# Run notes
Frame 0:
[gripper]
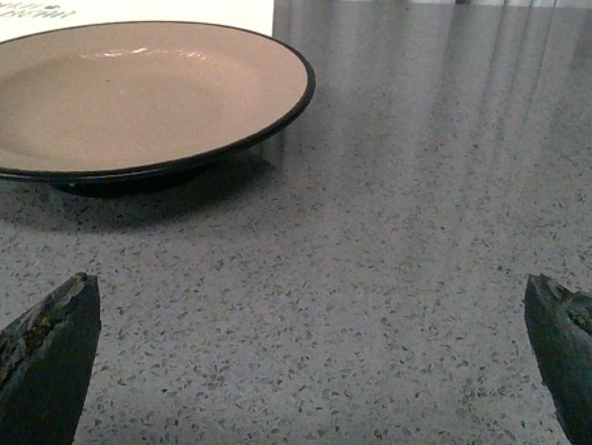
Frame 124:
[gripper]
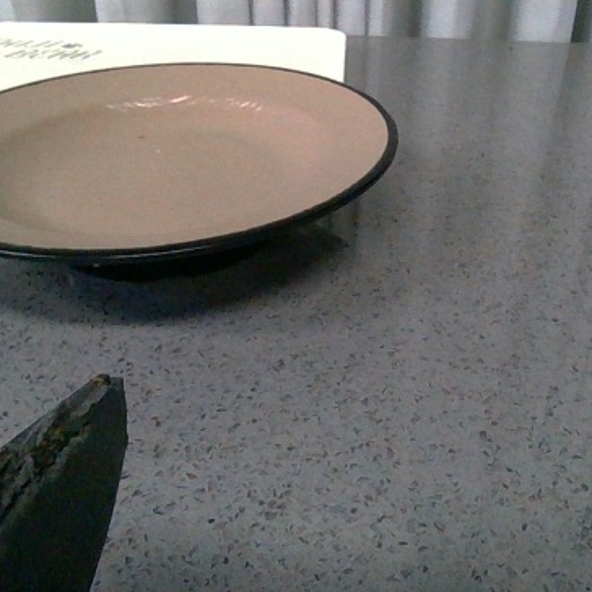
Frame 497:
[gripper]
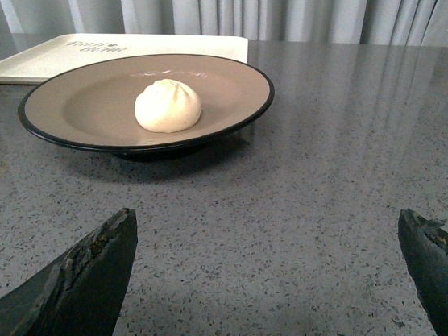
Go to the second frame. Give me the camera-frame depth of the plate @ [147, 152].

~354 mm.

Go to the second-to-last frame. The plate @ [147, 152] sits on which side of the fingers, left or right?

Left.

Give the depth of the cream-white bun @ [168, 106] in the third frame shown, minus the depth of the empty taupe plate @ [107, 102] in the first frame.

-74 mm.

